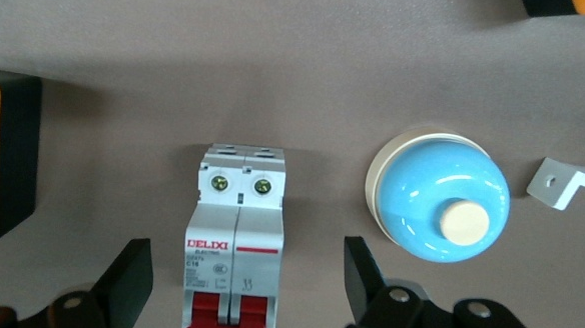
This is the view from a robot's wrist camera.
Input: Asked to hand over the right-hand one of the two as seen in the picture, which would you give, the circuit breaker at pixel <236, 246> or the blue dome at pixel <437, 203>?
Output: The blue dome.
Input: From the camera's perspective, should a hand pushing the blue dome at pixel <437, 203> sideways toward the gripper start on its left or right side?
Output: Right.
